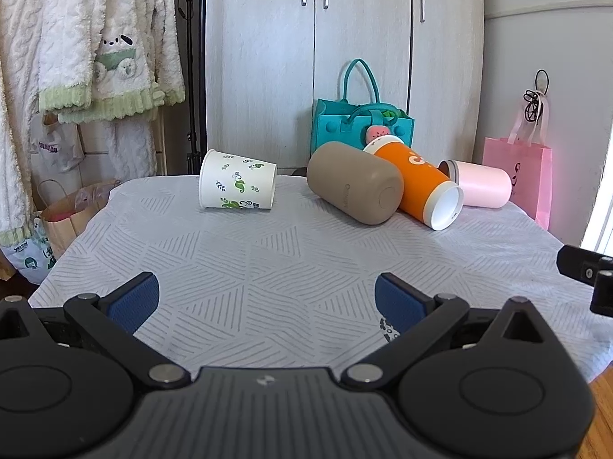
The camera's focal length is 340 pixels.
In reality, the white printed cup near column 232, row 181 is 6 centimeters wide.
Looking at the pink bag near column 526, row 161 and the white printed cup near column 232, row 181, the camera sits closer to the white printed cup.
A string stretched from the teal handbag near column 343, row 122 to the orange paper cup near column 431, row 198 would measure 58 centimeters.
Looking at the orange paper cup near column 431, row 198 and the grey striped cloth near column 277, row 288, what sits nearer the lens is the grey striped cloth.
